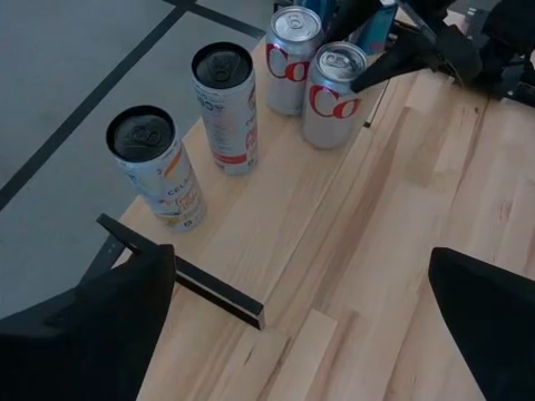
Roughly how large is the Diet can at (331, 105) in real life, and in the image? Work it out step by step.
Real size ≈ 12.8 cm
Endpoints: (325, 149), (341, 43)
Size in the image = √((341 − 325)² + (149 − 43)²) = 107 px
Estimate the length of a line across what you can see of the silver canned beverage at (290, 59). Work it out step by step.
Real size ≈ 5.0 cm
Endpoints: (266, 52), (308, 65)
Size in the image = √((308 − 266)² + (65 − 52)²) = 44 px
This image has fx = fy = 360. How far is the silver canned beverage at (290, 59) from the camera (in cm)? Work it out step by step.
Depth = focal length × real size ÷ size in the image = 360 × 5.0 ÷ 44 = 40.9 cm
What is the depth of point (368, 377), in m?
0.490
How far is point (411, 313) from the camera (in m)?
0.527
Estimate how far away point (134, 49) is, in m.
1.852
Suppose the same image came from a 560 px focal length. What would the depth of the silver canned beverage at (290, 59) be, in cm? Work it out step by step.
Depth = focal length × real size ÷ size in the image = 560 × 5.0 ÷ 44 = 63.6 cm
